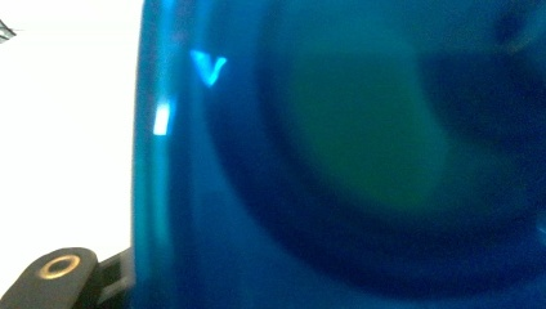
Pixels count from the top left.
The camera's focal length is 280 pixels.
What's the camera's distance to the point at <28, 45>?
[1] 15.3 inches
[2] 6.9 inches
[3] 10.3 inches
[3]
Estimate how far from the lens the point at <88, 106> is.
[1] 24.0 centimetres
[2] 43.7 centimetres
[1]
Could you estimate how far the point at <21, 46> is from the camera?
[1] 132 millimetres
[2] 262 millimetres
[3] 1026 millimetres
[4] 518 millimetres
[2]
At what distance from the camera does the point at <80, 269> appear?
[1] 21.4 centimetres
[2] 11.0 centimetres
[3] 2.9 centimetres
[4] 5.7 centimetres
[4]
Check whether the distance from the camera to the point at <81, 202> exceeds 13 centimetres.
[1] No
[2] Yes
[2]
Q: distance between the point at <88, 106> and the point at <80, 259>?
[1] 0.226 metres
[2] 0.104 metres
[1]
